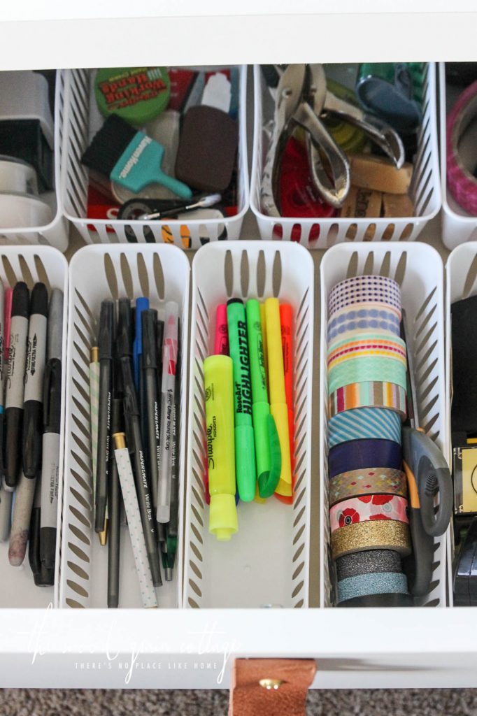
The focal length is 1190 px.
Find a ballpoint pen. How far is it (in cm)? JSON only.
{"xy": [139, 457], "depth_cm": 74.6}
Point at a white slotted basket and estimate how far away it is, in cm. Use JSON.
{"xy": [273, 522], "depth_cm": 77.0}
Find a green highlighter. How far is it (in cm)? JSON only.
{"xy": [241, 400], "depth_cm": 76.5}
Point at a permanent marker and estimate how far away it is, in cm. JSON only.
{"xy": [15, 383], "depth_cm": 76.8}
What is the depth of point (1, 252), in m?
0.78
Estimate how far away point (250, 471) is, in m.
0.75
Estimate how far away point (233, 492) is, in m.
0.75
